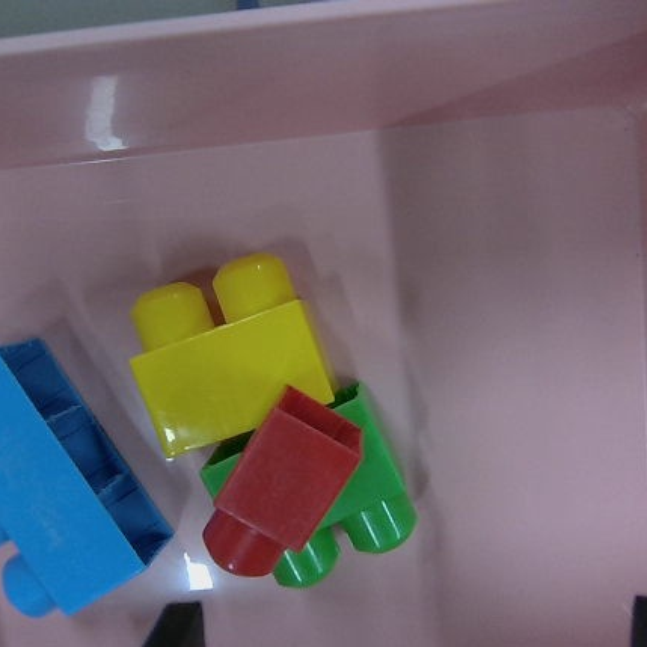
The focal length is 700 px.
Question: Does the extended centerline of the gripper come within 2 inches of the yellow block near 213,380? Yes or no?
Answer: No

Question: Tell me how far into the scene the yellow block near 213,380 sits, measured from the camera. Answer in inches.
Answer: Looks like 9.2 inches.

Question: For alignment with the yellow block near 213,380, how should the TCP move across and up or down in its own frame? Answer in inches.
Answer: Move the gripper 2.4 inches to the left and 1.7 inches up.

